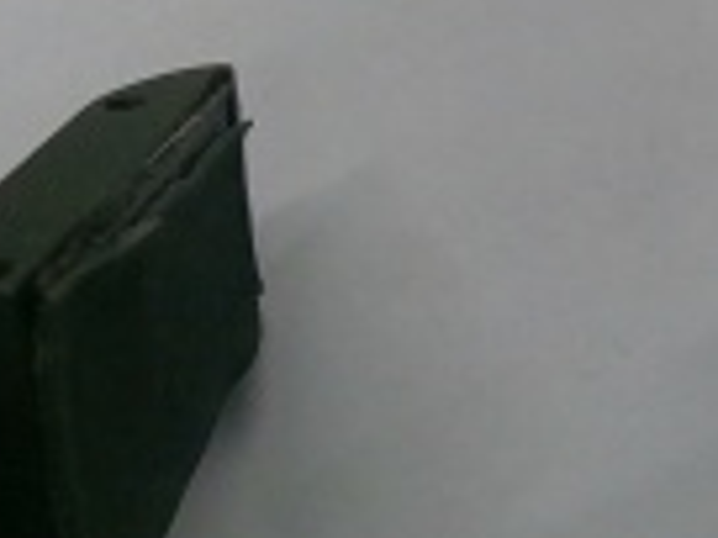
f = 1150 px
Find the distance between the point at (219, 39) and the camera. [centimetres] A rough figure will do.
Roughly 12 cm.
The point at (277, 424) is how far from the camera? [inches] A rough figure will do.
I'd estimate 4 in.
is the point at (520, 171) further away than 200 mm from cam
No
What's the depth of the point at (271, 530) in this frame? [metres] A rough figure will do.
I'd say 0.10 m.
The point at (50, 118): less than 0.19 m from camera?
Yes
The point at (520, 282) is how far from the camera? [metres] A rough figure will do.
I'd say 0.11 m.
